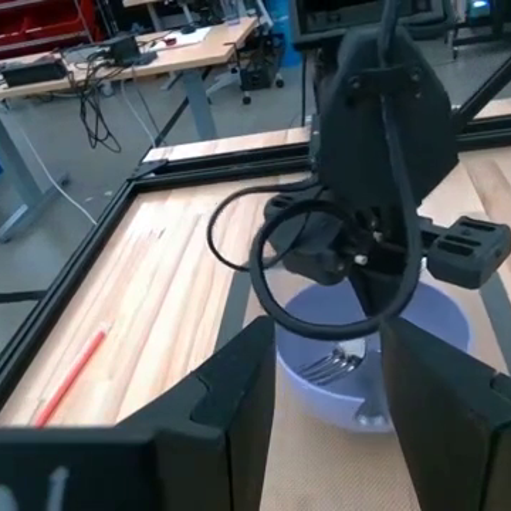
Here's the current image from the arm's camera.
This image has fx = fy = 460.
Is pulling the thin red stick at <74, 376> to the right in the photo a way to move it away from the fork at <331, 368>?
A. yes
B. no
B.
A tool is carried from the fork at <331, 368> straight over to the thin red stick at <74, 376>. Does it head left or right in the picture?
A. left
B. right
A.
